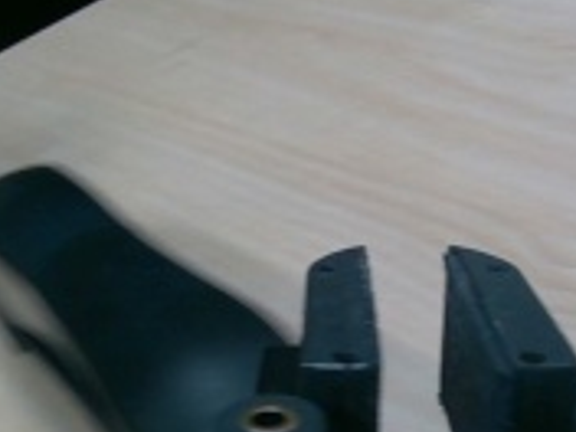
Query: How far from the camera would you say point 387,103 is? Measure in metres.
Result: 0.365 m
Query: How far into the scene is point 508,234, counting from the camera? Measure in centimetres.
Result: 26.8 cm
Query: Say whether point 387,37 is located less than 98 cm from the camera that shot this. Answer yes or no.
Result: yes
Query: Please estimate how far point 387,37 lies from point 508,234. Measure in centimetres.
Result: 19.1 cm
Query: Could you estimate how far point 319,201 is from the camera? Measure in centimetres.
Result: 31.4 cm
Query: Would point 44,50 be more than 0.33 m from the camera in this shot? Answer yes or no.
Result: yes
